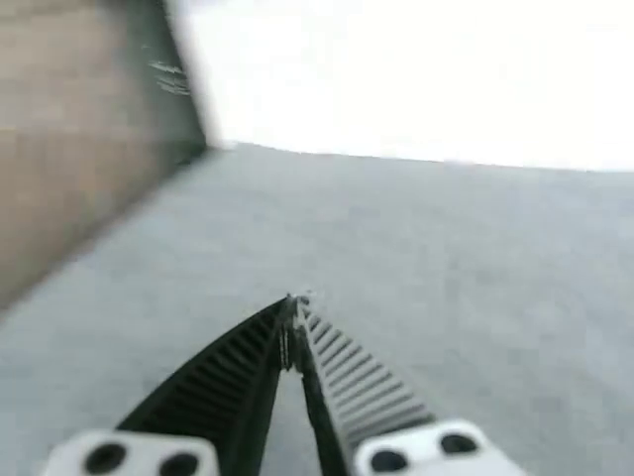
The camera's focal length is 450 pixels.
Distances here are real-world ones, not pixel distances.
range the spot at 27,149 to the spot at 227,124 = 25.1 centimeters
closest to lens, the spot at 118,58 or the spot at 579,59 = The spot at 579,59
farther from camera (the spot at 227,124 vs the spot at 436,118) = The spot at 227,124
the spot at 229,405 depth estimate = 8.8 centimeters
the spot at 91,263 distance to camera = 48.6 centimeters
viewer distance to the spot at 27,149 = 53.5 centimeters
